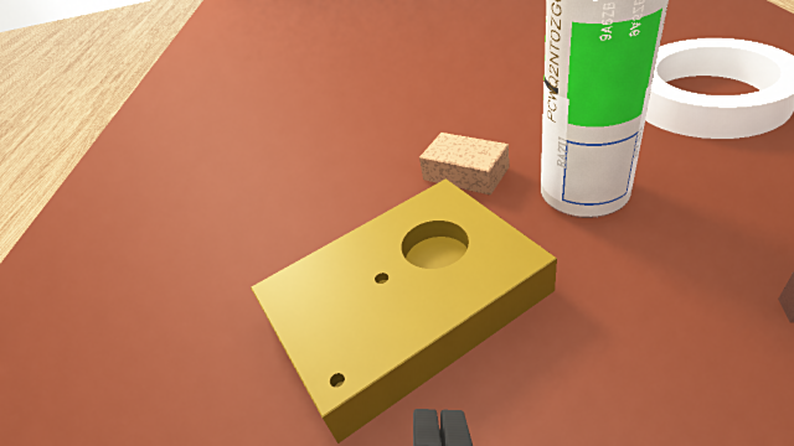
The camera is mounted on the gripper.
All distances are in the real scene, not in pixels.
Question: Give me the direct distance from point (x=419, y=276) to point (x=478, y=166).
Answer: 10.2 centimeters

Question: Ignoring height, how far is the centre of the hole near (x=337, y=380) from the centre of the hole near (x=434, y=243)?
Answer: 9.0 centimeters

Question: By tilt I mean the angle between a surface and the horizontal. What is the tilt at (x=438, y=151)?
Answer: 0°

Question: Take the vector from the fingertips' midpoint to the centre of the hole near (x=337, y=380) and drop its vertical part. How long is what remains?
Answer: 7.0 centimeters

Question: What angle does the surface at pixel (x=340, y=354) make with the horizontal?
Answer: 0°

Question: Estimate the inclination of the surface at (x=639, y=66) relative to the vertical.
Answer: 0°

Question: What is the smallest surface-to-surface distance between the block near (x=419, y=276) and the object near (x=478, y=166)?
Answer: 2.1 centimeters

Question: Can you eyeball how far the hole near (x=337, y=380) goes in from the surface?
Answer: 0.8 centimeters

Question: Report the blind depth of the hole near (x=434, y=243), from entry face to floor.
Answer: 1.3 centimeters

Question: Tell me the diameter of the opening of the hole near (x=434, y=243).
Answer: 3.7 centimeters

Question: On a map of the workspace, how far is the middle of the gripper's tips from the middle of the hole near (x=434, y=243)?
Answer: 12.7 centimeters

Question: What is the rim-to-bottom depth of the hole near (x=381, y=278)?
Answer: 0.6 centimeters

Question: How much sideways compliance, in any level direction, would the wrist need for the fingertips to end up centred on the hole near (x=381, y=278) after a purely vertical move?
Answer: 11.1 centimeters

